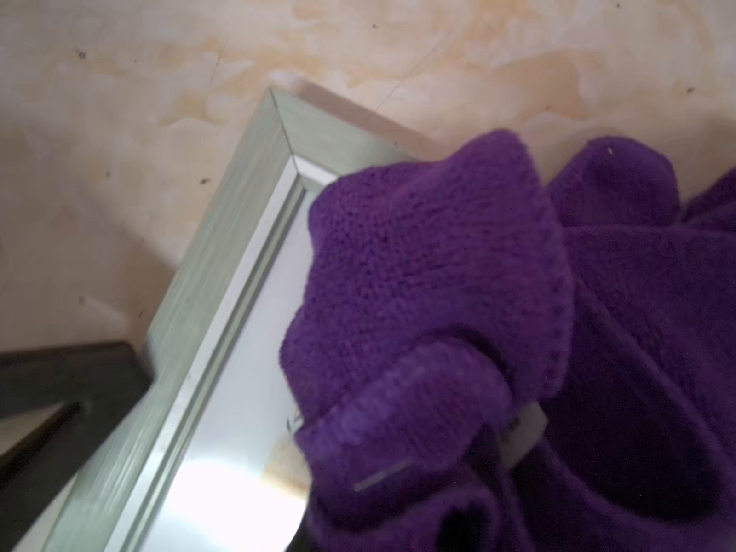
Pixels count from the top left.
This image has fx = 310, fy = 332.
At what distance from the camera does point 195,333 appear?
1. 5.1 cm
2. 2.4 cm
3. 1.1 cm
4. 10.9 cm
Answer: 4
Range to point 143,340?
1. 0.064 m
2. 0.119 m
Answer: 2
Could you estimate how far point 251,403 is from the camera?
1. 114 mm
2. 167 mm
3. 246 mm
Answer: 1
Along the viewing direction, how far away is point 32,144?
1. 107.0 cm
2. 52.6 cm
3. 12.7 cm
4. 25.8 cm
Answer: 3
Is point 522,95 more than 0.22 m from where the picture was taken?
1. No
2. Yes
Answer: 1
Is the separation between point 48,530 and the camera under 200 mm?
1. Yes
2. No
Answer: 1
